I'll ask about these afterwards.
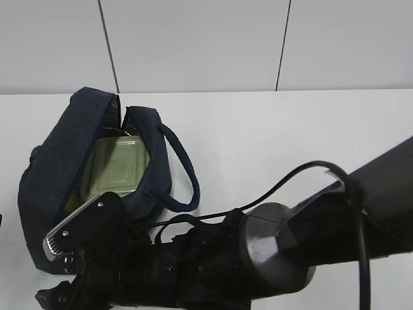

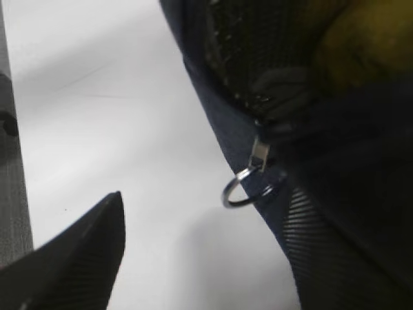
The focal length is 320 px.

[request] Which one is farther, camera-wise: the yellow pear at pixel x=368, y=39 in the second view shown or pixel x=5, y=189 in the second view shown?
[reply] Pixel x=5, y=189 in the second view shown
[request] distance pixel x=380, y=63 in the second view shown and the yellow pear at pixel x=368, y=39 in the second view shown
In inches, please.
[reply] 0.5 inches
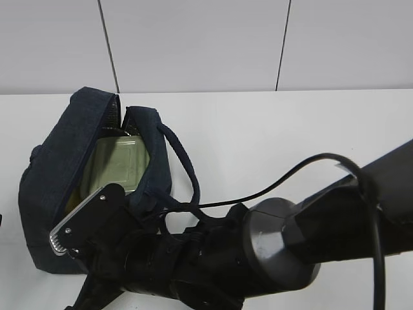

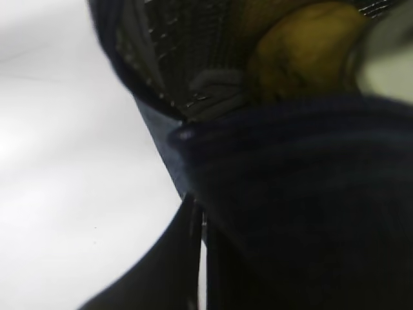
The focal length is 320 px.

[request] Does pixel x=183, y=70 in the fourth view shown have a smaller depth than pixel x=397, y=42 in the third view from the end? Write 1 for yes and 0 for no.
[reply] 0
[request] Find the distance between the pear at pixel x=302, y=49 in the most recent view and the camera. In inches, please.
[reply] 5.4 inches
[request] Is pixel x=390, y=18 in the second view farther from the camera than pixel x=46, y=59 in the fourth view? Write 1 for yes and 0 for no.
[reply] 0
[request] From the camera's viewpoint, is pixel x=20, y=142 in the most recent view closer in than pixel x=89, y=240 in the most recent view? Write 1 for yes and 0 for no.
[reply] 0
